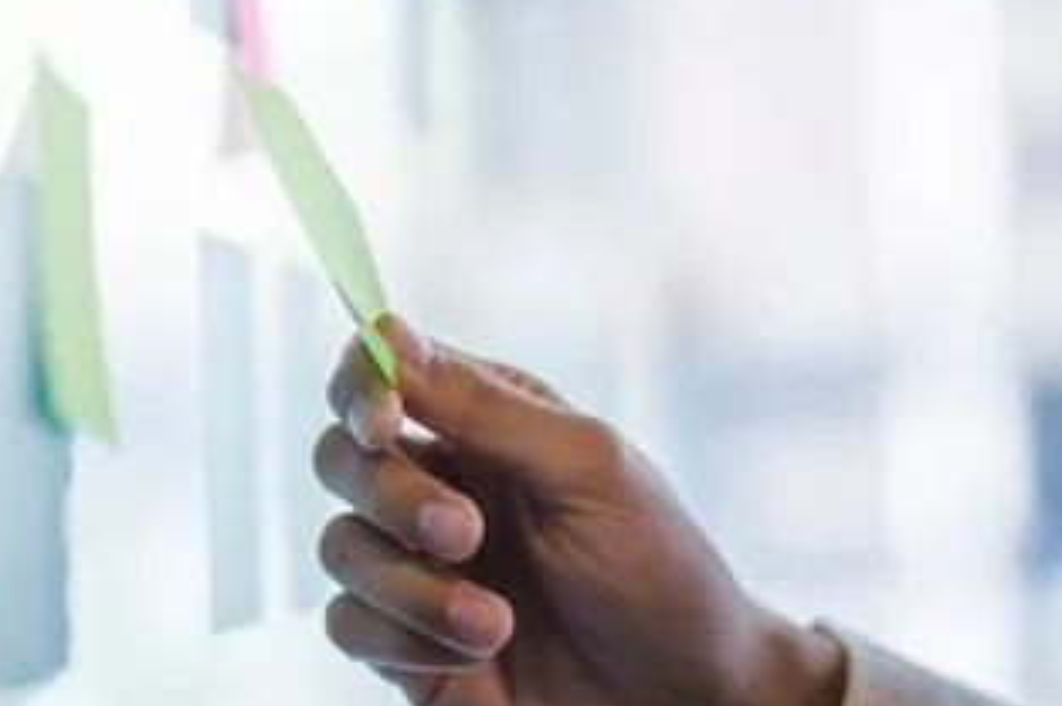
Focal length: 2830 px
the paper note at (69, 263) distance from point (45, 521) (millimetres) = 58
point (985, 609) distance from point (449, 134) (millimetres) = 301
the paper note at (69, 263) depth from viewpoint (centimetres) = 63.1
